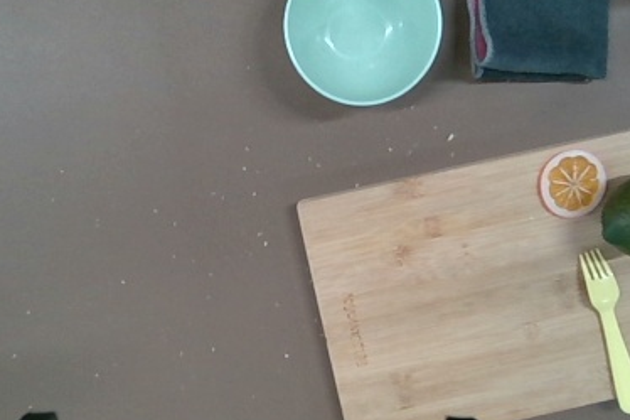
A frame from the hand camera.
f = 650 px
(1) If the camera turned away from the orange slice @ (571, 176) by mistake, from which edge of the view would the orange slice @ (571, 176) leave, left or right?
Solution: right
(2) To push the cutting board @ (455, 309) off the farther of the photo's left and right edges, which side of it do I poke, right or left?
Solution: right
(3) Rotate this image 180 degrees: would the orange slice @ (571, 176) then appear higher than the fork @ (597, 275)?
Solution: no
